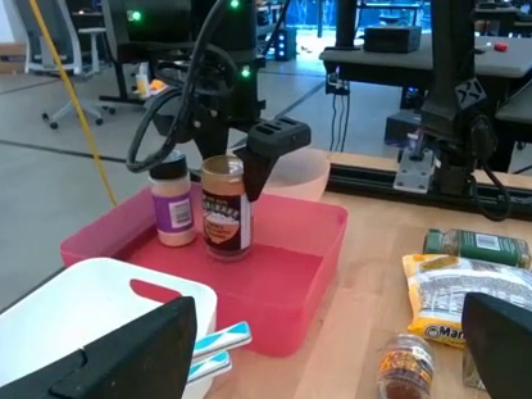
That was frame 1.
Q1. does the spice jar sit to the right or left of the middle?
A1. Left

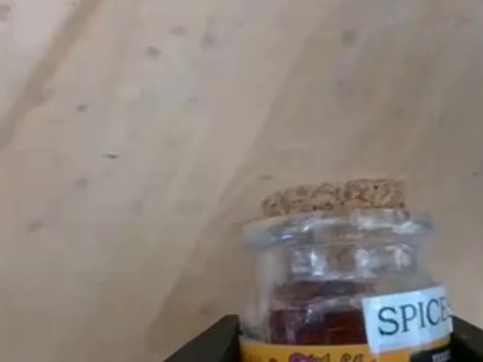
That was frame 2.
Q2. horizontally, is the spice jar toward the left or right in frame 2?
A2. Right

